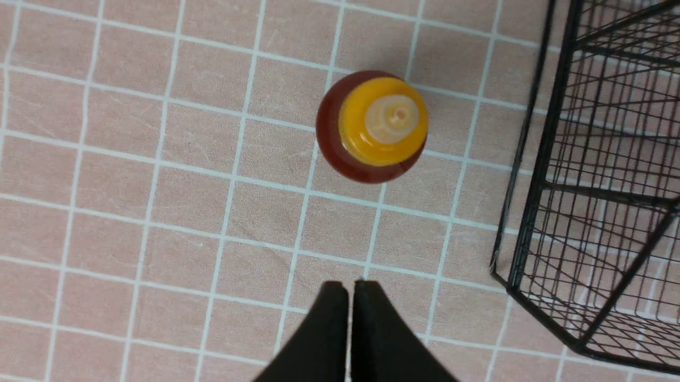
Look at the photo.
In three-dimensional space, how far apart are the spot at (262, 267) and the spot at (247, 205) (centimetres)? Round it. Tell me briefly.
=> Just about 4 cm.
What's the depth of the spot at (262, 267) in this frame (centimetres)? Round it. Tell me briefly.
=> About 32 cm.
Which one is closer up, the spot at (602, 76) or the spot at (406, 150)? Tell me briefly.
=> The spot at (406, 150) is closest.
